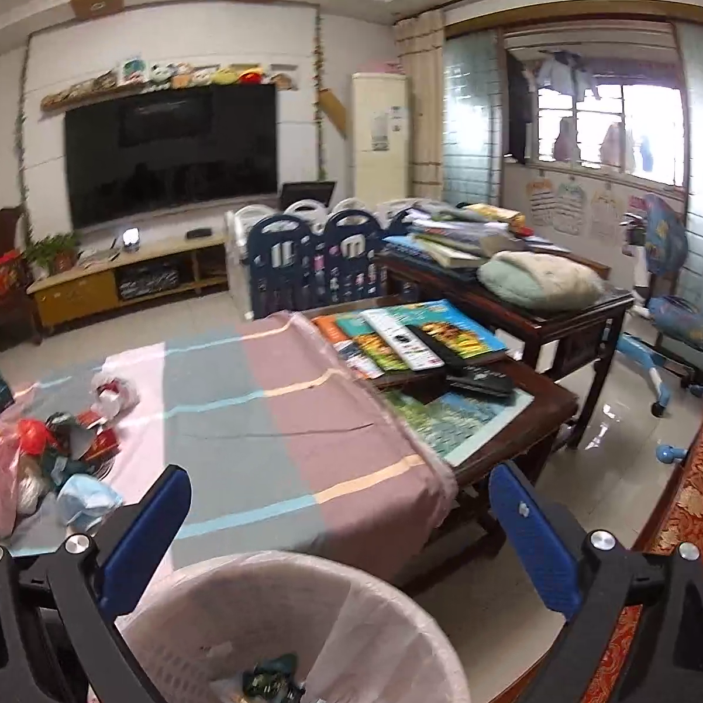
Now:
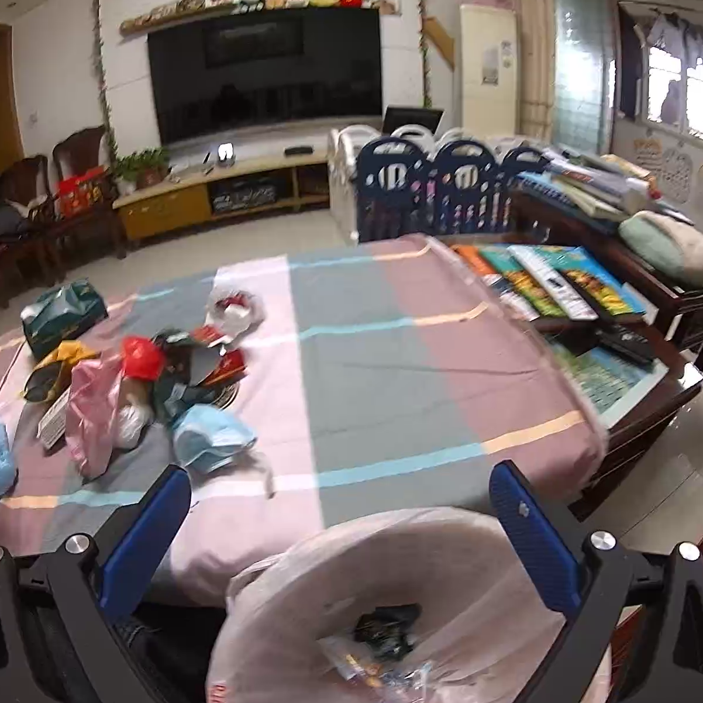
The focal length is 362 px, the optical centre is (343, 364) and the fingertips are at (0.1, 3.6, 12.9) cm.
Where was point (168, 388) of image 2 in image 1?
[52, 460]
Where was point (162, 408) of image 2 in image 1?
[50, 479]
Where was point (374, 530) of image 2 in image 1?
[209, 573]
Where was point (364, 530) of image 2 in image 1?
[201, 572]
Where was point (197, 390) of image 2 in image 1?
[79, 464]
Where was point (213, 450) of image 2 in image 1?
[87, 511]
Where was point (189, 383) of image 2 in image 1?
[70, 458]
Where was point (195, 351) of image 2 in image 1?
[73, 430]
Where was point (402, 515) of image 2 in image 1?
[231, 558]
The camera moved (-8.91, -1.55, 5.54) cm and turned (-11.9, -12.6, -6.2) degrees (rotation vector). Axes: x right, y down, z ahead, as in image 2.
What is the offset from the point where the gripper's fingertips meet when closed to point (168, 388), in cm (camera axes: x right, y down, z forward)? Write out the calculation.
Same point in image 1: (52, 460)
Lens distortion: too large to triangulate
Depth by eye ~ 30.7 cm
Right of the camera ~ -16.3 cm
Down from the camera ~ 2.2 cm
Offset = (right, down, depth) - fingertips = (-16.3, 2.2, 30.7) - (0.1, 3.6, 12.9) = (-16.4, -1.4, 17.8) cm
Would the fingertips close on that exact spot? no
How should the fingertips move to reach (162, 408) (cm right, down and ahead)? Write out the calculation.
Same point in image 1: (50, 479)
Lens distortion: too large to triangulate
Depth by eye ~ 30.7 cm
Right of the camera ~ -17.0 cm
Down from the camera ~ 4.2 cm
Offset = (right, down, depth) - fingertips = (-17.0, 4.2, 30.7) - (0.1, 3.6, 12.9) = (-17.1, 0.6, 17.8) cm
Would the fingertips close on that exact spot? no
